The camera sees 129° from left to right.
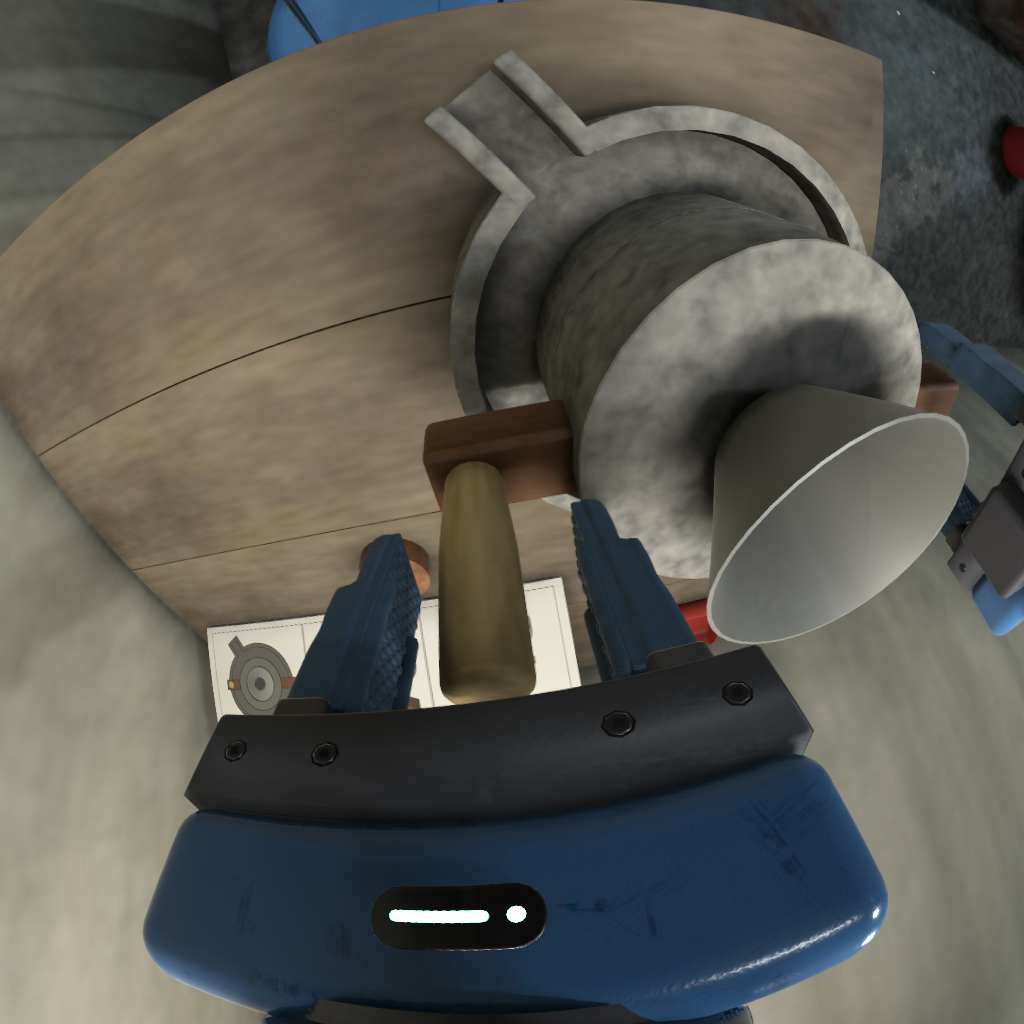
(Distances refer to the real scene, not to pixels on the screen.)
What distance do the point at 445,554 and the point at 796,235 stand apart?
151mm

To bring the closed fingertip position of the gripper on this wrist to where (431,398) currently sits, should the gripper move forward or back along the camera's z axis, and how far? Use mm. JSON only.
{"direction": "forward", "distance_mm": 136}

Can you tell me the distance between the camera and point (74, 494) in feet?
0.965

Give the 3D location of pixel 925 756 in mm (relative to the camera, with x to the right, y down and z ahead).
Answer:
(576, 340, 380)

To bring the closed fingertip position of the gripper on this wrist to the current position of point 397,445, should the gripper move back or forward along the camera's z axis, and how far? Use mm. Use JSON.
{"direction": "forward", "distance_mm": 159}

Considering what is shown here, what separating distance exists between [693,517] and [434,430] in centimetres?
11.4

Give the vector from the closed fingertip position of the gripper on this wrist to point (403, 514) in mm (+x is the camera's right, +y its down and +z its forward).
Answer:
(-81, -12, 207)

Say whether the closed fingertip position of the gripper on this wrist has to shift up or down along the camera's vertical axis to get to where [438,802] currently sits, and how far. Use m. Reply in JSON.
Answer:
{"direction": "down", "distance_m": 0.023}

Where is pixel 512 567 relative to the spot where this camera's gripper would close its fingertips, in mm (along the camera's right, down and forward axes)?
(7, 2, -20)

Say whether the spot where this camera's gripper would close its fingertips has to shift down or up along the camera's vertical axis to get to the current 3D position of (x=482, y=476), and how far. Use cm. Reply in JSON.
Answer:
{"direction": "up", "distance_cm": 2.6}

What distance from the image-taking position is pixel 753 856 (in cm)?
3.4

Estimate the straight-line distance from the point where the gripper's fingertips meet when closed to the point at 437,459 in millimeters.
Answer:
40

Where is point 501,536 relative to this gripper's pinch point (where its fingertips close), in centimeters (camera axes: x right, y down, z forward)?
(0.4, -0.7, -1.4)

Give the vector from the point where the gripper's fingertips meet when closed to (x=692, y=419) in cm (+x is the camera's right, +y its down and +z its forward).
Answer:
(7.0, -4.6, -0.4)

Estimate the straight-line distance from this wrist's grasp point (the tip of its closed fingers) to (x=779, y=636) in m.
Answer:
0.122

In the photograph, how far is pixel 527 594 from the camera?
1.410 ft

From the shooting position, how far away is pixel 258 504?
33.5cm

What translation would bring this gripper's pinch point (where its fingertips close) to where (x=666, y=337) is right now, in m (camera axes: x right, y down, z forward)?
(0.054, -0.067, -0.027)

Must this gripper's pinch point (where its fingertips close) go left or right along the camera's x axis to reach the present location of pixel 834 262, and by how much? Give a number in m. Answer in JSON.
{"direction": "right", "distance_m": 0.111}

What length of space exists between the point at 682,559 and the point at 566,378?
0.102 meters
